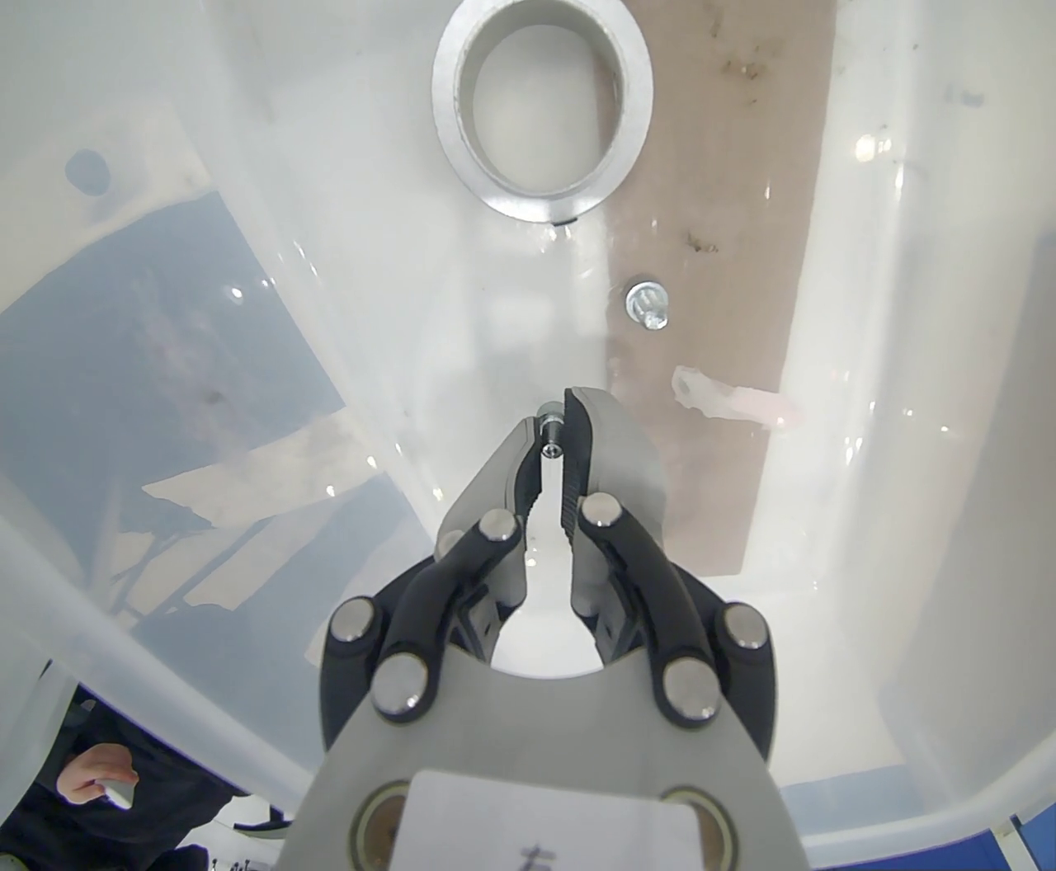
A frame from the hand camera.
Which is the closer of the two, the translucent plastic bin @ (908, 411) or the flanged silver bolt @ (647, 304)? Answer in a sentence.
Checking the translucent plastic bin @ (908, 411) against the flanged silver bolt @ (647, 304), the one with less depth is the flanged silver bolt.
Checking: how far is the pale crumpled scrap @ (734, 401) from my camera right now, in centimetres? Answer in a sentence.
The range from the camera to the pale crumpled scrap @ (734, 401) is 14.2 centimetres.
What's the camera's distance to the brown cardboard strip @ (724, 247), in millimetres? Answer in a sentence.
In this image, the depth of the brown cardboard strip @ (724, 247) is roughly 116 millimetres.
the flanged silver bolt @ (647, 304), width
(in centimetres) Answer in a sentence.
The real width of the flanged silver bolt @ (647, 304) is roughly 1.3 centimetres.
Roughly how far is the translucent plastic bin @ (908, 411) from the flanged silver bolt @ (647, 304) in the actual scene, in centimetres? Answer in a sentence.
A straight line from the translucent plastic bin @ (908, 411) to the flanged silver bolt @ (647, 304) would be 11.2 centimetres long.
